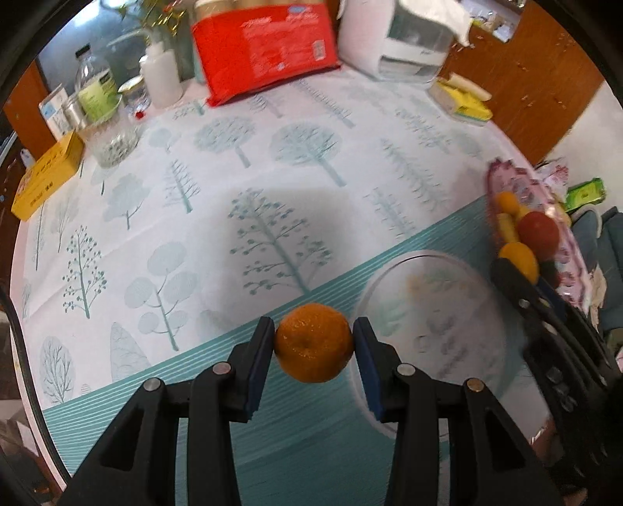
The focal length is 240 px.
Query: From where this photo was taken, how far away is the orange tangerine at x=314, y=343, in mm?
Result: 102 millimetres
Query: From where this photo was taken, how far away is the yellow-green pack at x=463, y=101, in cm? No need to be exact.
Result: 34 centimetres
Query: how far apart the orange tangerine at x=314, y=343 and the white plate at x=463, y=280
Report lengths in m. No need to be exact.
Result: 0.22 metres
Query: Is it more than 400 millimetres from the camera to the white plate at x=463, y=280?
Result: nope
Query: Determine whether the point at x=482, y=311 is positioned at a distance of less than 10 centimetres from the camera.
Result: nope
